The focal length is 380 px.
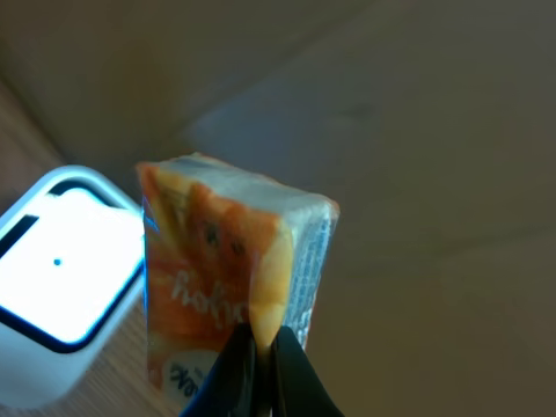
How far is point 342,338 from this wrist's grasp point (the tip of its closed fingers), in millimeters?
210

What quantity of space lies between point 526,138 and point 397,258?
0.096 meters

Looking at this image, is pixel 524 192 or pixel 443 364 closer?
pixel 524 192

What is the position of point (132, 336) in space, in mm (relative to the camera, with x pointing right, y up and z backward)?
(-115, -101, -293)

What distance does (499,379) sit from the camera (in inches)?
9.73

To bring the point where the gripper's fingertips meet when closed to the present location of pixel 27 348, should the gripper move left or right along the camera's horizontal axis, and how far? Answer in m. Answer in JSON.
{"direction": "left", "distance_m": 0.123}

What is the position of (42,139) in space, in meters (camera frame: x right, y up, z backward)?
(-0.184, 0.054, -0.286)

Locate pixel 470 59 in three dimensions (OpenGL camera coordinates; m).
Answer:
(0.086, 0.066, -0.168)

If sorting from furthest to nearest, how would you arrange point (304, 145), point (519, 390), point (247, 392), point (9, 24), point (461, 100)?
point (9, 24)
point (519, 390)
point (304, 145)
point (461, 100)
point (247, 392)

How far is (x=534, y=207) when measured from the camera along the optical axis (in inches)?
7.39

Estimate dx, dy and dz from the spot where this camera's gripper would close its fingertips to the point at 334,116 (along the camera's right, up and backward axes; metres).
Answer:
(0.034, 0.085, -0.112)

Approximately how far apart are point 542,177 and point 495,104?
43 mm

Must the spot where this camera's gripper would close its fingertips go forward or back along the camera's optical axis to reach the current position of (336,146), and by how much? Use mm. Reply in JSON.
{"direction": "forward", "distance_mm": 120}

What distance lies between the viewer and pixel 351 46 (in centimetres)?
18.6

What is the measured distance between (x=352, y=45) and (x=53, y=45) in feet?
0.727

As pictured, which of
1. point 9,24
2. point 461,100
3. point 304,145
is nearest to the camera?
point 461,100

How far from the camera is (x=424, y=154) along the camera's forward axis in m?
0.197

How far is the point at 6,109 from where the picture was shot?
27.3 centimetres

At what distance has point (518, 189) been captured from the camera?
0.187 metres

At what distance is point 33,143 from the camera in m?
0.280

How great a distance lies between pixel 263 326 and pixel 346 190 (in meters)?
0.155

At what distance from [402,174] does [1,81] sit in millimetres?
297

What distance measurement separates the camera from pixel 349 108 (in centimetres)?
20.2

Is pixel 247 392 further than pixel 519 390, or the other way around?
pixel 519 390

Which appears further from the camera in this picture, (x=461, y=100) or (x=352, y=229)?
(x=352, y=229)

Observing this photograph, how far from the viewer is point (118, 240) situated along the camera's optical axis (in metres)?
0.216

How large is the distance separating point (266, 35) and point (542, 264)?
190mm
